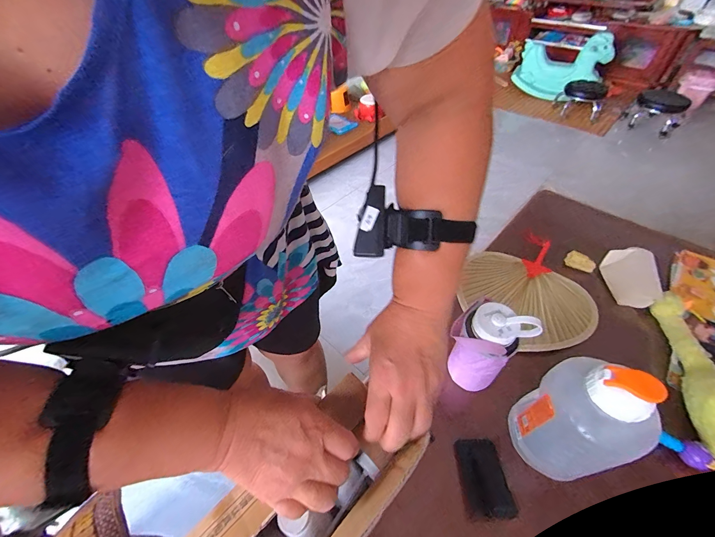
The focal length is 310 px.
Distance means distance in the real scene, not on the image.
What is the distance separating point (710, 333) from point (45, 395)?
3.337 ft

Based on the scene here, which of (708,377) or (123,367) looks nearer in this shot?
(123,367)

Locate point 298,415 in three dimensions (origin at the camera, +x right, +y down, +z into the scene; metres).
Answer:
(-0.052, 0.127, 0.269)

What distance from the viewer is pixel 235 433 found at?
252 mm

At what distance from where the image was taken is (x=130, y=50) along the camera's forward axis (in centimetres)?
13.9

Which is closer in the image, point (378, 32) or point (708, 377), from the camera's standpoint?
point (378, 32)

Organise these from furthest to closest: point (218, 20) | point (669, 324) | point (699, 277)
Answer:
point (699, 277) > point (669, 324) > point (218, 20)

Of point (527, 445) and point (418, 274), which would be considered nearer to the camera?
point (418, 274)

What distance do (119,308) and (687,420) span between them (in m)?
0.807

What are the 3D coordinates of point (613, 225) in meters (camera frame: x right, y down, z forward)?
(0.674, -0.113, 0.816)

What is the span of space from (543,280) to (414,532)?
567mm

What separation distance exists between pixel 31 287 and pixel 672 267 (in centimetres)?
108.5

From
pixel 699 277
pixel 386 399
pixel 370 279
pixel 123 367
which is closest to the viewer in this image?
pixel 123 367

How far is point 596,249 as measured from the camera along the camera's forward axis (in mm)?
776

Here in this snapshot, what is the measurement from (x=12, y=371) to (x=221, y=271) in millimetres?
145

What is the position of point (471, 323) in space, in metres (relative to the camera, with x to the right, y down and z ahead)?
(0.181, 0.087, 0.489)

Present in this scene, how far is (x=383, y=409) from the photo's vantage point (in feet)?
0.948

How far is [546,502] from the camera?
48.9 cm

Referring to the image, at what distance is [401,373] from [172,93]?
0.863ft

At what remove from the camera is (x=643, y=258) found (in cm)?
70.7

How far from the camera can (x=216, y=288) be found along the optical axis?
342 mm

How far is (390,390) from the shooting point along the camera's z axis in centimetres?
28.7

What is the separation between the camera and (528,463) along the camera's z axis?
1.621 ft
